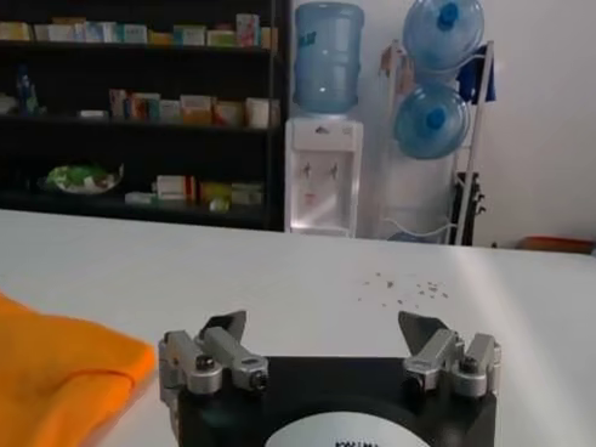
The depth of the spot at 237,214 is 179.2 centimetres.
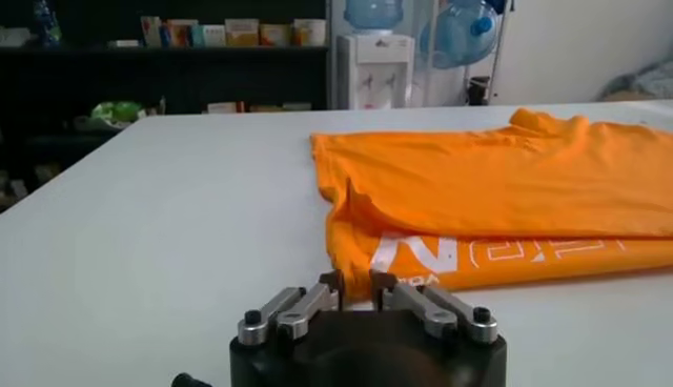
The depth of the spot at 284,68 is 178.7 centimetres.
